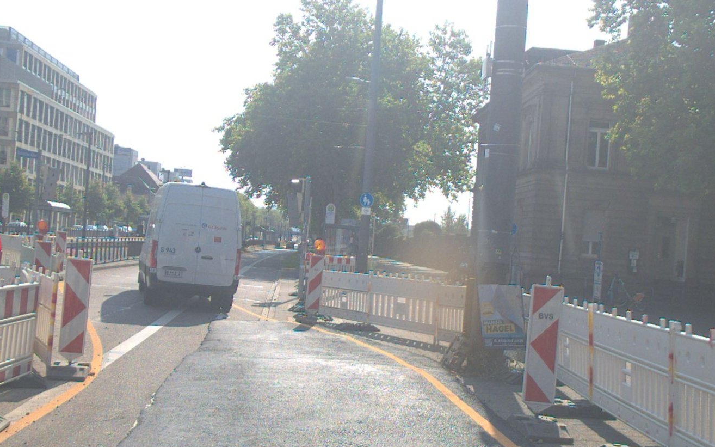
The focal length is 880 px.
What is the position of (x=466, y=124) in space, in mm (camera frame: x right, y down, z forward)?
(7372, -6388, 59780)

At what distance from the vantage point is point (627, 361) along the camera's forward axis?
8.21 metres

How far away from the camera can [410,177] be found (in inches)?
2399

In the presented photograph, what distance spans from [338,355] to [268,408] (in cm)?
407

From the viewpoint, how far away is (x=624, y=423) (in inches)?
337

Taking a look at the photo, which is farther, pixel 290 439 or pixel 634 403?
pixel 634 403

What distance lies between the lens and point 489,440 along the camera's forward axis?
25.2 ft

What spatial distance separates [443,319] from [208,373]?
5866 mm

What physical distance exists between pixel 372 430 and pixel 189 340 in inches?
296

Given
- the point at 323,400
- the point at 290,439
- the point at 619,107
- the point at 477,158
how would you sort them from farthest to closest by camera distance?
the point at 477,158, the point at 619,107, the point at 323,400, the point at 290,439

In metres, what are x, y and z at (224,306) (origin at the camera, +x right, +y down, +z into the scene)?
(-2.96, 1.77, 19.49)

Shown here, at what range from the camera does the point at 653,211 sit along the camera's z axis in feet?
133

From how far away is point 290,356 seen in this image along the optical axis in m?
12.0

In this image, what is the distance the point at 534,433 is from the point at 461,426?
630 millimetres

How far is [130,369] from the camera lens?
10728 millimetres

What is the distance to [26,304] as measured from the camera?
8.87 m

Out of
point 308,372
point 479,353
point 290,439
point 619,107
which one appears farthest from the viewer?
point 619,107

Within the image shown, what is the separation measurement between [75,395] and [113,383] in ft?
2.89

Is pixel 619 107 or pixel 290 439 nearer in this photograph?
pixel 290 439

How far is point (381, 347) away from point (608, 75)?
24933 mm

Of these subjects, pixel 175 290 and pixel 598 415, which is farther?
pixel 175 290

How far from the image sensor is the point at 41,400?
8558 mm

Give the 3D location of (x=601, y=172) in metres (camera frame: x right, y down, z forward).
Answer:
(11.16, -2.23, 40.55)
